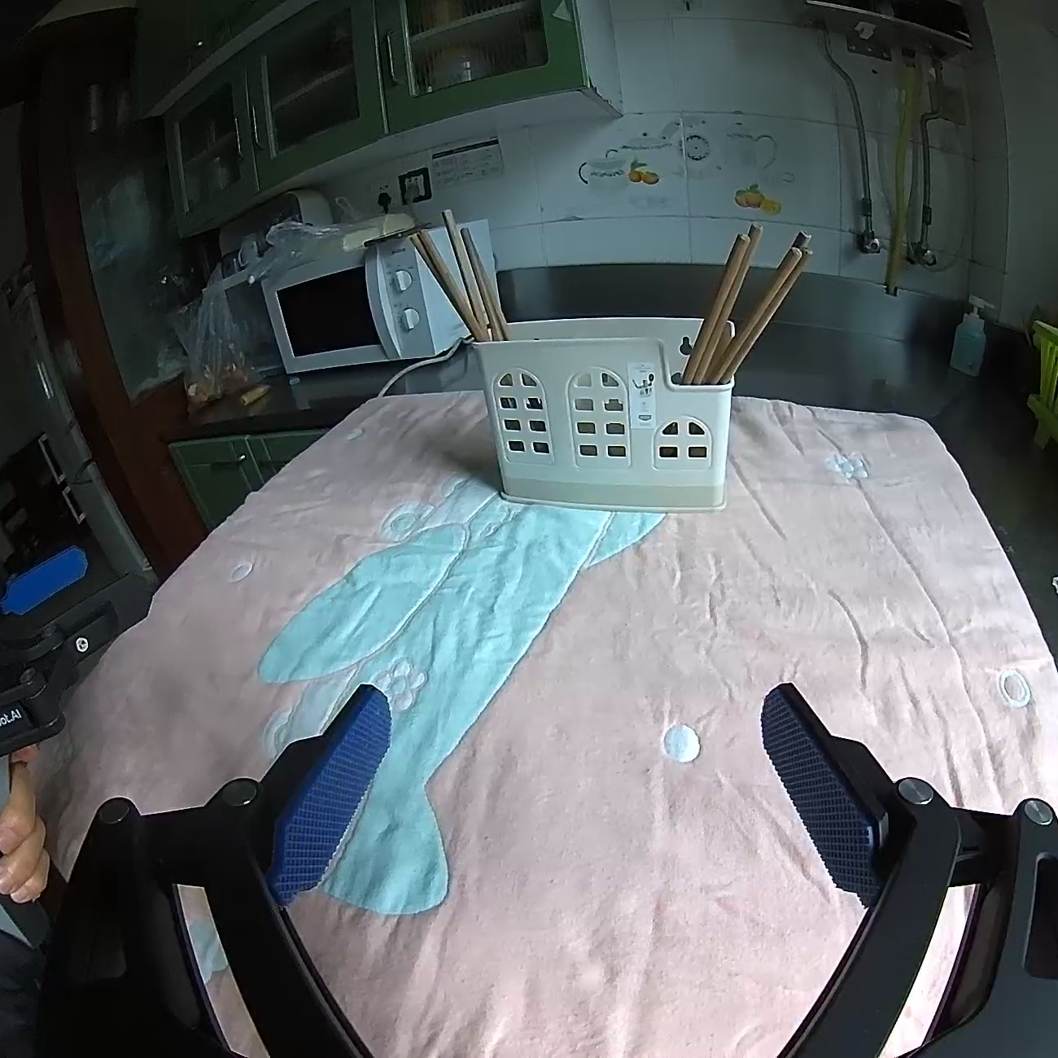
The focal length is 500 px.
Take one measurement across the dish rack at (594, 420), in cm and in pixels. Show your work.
Real size ≈ 15.9 cm
Edge pixels: (603, 317), (603, 509)
Size in pixels = 509 - 317 = 192 px
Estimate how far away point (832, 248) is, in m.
0.817
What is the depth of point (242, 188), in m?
0.713
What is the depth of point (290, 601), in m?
0.362
